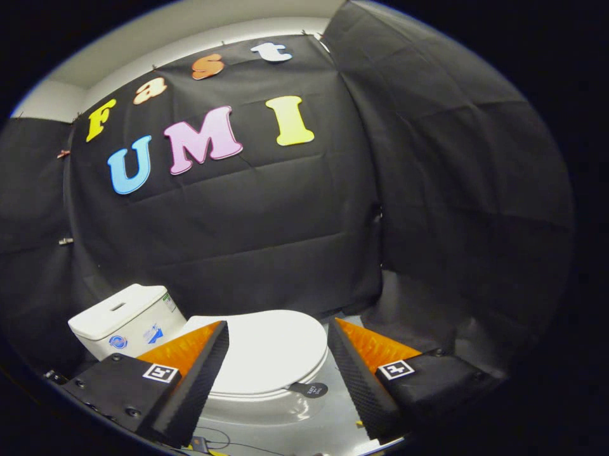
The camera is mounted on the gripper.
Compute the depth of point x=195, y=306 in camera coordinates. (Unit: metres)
0.848
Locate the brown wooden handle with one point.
Not visible
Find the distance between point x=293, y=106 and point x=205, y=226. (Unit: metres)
0.720
